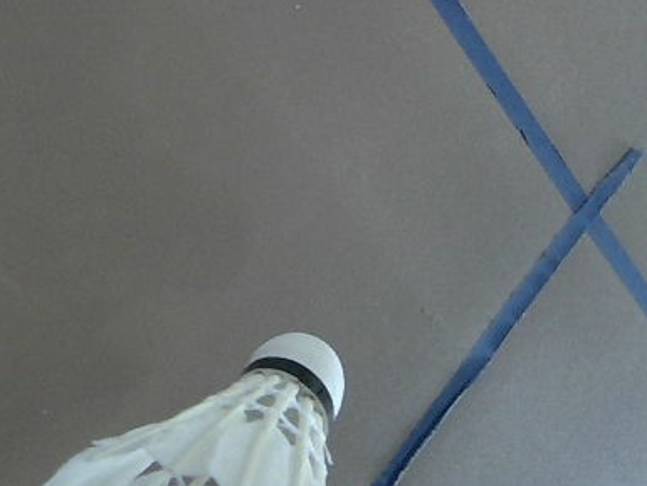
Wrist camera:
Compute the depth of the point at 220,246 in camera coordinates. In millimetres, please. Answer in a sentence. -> The depth of the point at 220,246 is 247 mm.
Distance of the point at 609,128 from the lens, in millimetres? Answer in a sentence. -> From the viewpoint of this photo, the point at 609,128 is 333 mm away.
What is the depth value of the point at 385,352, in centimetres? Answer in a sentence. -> The camera is separated from the point at 385,352 by 28.5 cm.
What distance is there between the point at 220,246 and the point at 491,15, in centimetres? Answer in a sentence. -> The point at 491,15 lies at a distance from the point at 220,246 of about 13.6 cm.
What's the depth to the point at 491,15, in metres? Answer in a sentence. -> The estimated depth of the point at 491,15 from the camera is 0.295 m.
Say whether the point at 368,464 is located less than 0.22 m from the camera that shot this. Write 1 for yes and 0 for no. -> 0
